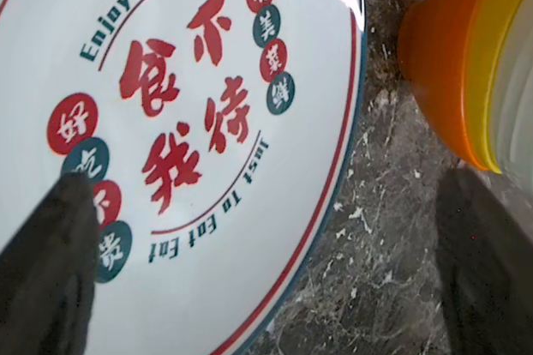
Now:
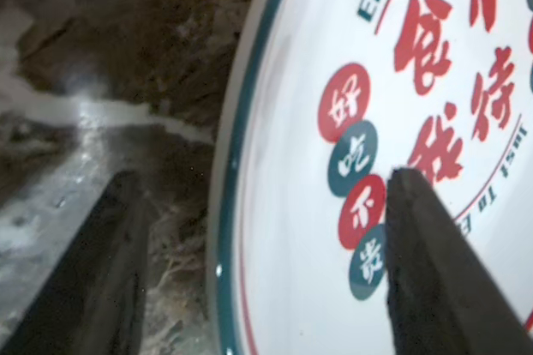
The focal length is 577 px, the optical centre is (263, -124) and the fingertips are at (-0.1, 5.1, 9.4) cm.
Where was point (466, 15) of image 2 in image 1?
[191, 53]
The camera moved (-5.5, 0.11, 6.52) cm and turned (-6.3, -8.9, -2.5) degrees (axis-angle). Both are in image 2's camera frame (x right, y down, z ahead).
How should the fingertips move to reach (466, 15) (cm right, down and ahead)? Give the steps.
Same point in image 1: (191, 53)
Lens distortion: small
Corrected for the turn = (191, 53) rotated by (6.3, 8.9, 2.5) degrees = (276, -17)
Parallax in x = 276 - 466 = -190 px
Pixels from centre = 276 - 263 = 13 px
Depth = (focal length * move right - pixels from centre * move ahead) / parallax = (577 * (-5.5) - 13 * 6.52) / (-190) = (-3173.5 - 84.76) / (-190) = -3258.26 / (-190) = 17.1 cm
Right of the camera ~ 6.0 cm
Down from the camera ~ 3.8 cm
Offset = (right, down, depth) - fingertips = (6.0, 3.8, 17.1) - (-0.1, 5.1, 9.4) = (6.1, -1.3, 7.7) cm
Between the fingers? no
